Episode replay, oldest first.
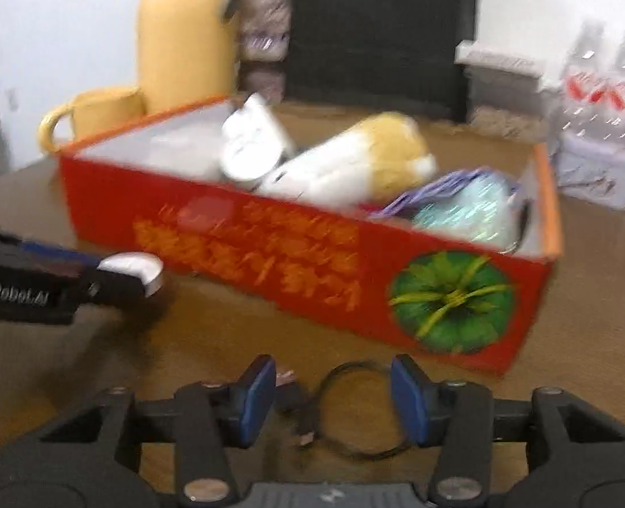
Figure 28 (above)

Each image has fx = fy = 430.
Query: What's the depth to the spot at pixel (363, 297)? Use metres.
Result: 0.209 m
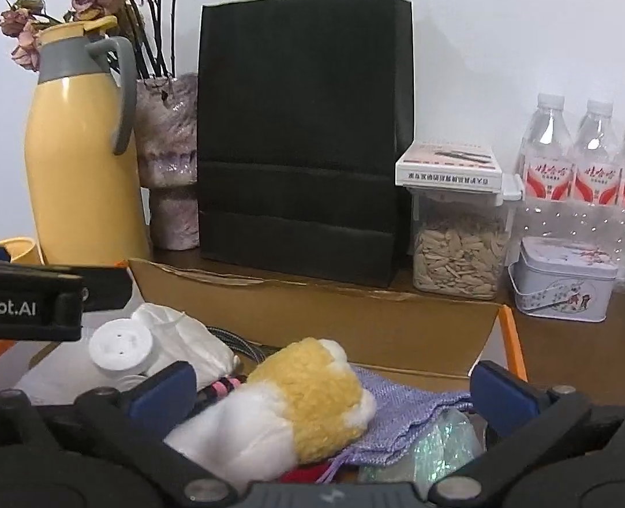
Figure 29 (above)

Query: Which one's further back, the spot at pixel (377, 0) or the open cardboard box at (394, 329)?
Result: the spot at pixel (377, 0)
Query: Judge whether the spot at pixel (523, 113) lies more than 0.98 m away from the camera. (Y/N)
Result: N
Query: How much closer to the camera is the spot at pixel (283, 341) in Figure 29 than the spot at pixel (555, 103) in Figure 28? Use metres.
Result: 0.076 m
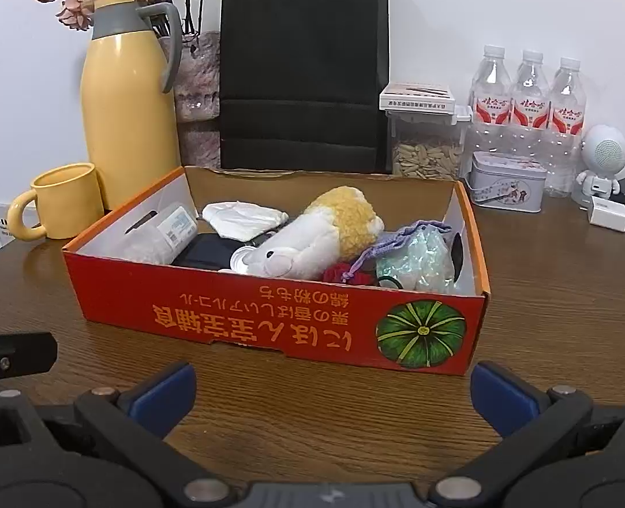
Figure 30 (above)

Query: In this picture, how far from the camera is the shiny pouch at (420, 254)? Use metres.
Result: 0.338 m
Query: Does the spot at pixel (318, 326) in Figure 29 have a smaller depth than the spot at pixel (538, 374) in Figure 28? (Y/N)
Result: N
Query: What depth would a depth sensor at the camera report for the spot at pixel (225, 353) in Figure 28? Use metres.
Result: 0.211 m
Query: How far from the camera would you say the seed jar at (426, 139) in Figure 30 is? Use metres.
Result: 0.573 m
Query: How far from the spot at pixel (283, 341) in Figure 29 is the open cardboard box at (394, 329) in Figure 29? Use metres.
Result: 0.095 m
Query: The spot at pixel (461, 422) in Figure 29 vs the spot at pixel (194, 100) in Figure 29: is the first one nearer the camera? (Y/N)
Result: Y
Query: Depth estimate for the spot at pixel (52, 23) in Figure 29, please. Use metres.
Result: 0.458 m
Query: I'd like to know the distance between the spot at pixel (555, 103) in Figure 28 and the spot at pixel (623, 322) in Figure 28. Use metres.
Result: 0.308 m
